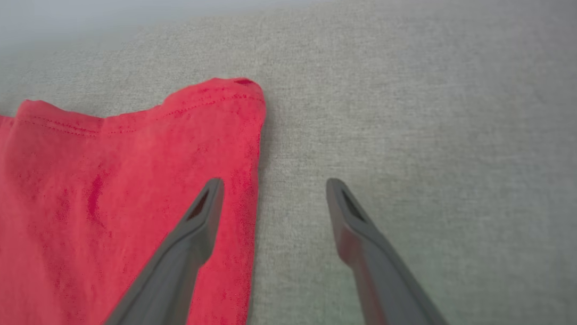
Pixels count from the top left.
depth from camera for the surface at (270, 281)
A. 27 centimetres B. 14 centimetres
B
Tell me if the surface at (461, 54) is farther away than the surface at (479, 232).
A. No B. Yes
B
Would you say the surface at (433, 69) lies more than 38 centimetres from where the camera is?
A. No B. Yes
A
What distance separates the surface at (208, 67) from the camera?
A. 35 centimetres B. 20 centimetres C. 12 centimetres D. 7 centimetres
B
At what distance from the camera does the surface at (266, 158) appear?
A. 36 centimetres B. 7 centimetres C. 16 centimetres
C
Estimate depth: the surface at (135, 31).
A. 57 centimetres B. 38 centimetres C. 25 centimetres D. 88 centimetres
C
